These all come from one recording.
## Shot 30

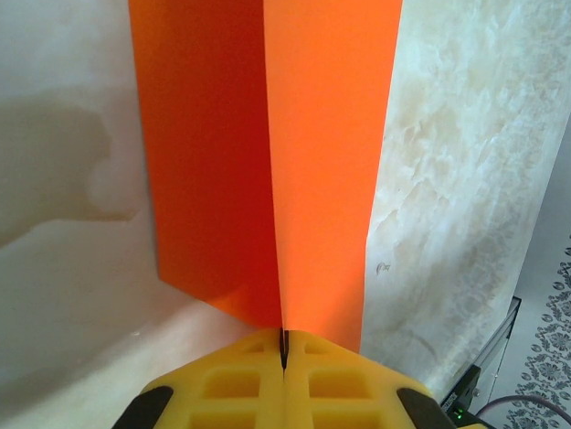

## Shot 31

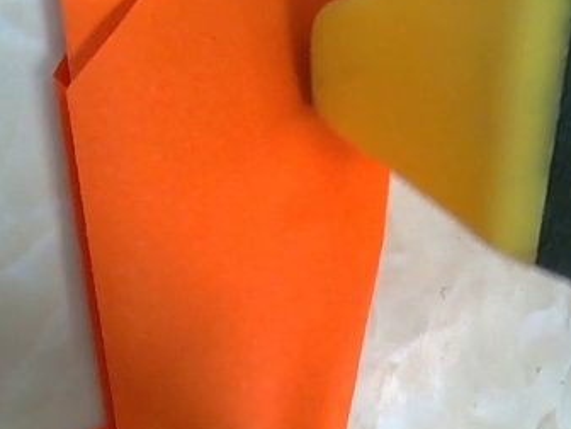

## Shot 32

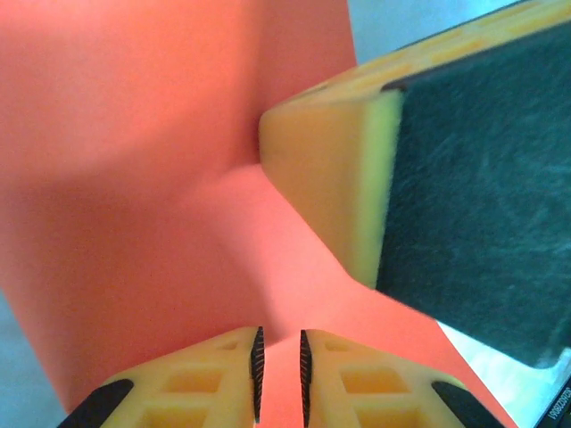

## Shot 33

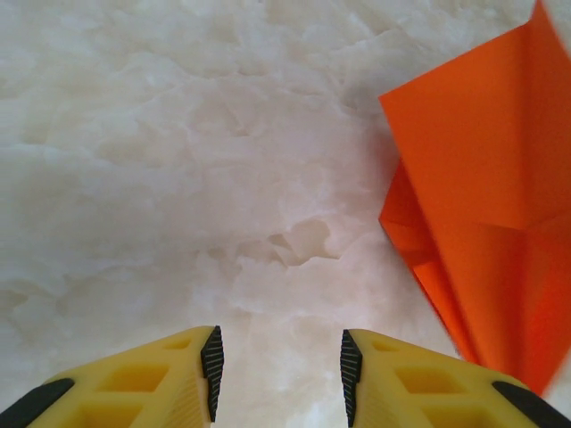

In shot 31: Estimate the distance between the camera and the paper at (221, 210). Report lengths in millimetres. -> 90 millimeters.
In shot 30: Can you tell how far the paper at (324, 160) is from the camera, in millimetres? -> 119 millimeters.
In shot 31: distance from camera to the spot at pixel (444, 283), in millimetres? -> 118 millimeters.
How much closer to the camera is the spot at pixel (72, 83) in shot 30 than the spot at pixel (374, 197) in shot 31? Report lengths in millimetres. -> 39 millimeters.
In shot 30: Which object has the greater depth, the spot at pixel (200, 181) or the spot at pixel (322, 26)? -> The spot at pixel (322, 26).
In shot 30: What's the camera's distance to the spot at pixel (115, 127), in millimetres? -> 76 millimeters.
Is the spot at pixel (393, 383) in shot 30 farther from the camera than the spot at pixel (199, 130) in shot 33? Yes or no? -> No.
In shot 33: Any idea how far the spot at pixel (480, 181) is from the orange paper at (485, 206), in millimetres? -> 13 millimeters.
